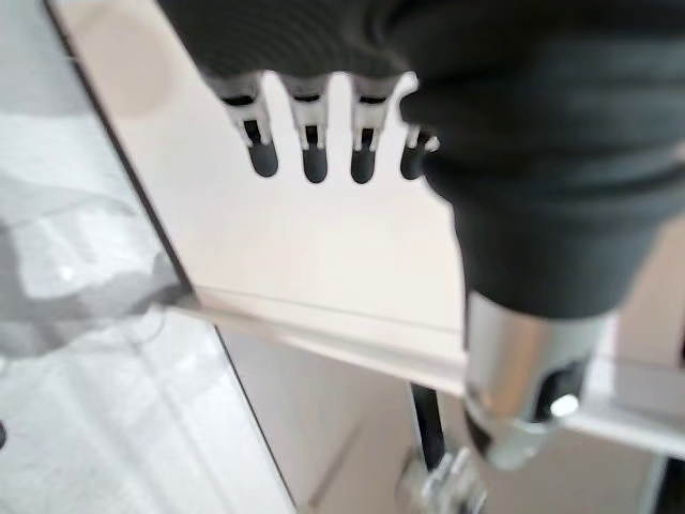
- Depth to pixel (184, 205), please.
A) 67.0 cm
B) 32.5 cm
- A
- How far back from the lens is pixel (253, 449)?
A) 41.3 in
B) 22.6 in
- A
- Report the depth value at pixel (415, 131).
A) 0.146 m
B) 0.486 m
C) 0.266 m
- A
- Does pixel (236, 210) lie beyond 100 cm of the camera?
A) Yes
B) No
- B
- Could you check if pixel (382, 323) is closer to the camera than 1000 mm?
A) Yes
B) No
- A
